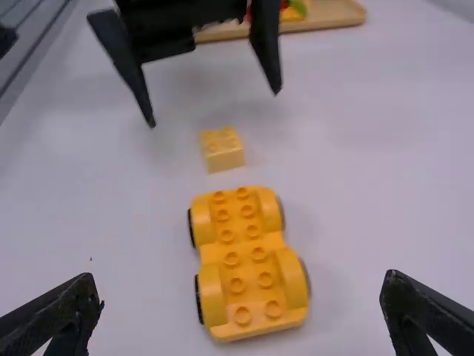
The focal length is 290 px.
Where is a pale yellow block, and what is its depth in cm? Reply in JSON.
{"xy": [221, 144], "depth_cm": 24.2}
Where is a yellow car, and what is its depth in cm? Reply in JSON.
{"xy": [252, 282], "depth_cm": 15.7}
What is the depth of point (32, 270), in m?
0.191
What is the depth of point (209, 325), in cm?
14.4
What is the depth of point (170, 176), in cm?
24.7
